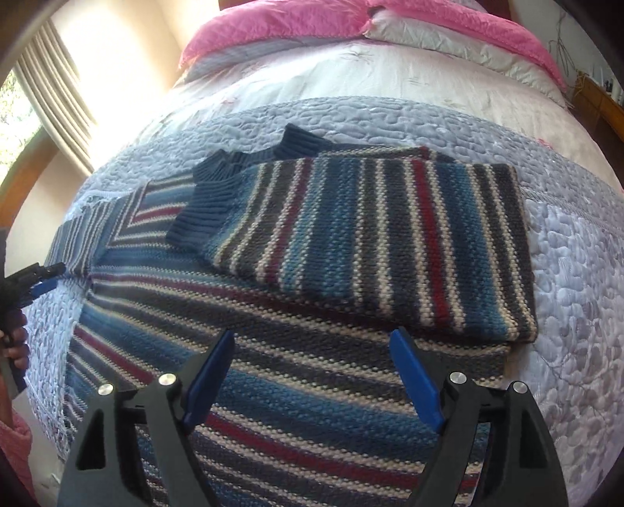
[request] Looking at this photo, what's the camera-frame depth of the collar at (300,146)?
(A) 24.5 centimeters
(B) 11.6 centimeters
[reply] (A) 24.5 centimeters
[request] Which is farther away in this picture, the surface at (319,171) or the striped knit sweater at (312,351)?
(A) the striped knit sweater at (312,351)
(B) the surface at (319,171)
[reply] (B) the surface at (319,171)
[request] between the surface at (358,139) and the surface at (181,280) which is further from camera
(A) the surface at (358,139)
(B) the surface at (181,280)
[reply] (A) the surface at (358,139)
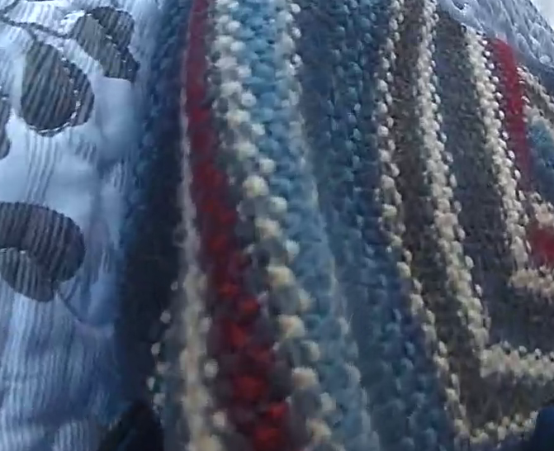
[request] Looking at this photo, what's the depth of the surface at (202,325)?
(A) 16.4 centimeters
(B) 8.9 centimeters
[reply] (B) 8.9 centimeters
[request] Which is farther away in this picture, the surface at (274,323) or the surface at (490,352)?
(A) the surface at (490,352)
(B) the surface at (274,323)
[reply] (A) the surface at (490,352)
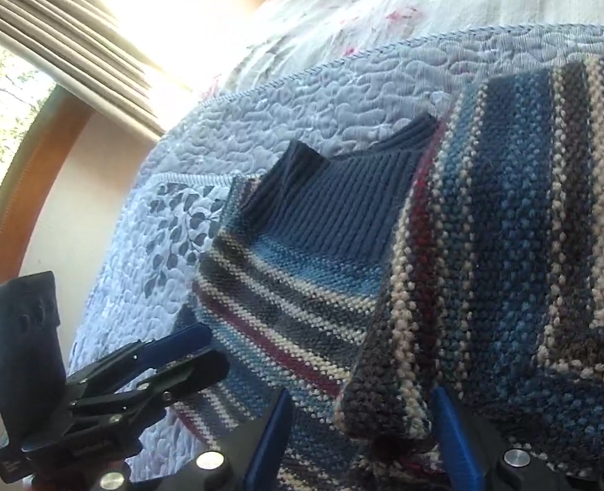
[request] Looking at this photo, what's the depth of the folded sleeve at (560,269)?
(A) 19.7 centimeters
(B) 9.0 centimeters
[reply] (B) 9.0 centimeters
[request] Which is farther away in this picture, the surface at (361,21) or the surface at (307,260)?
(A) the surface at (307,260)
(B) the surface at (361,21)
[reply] (B) the surface at (361,21)
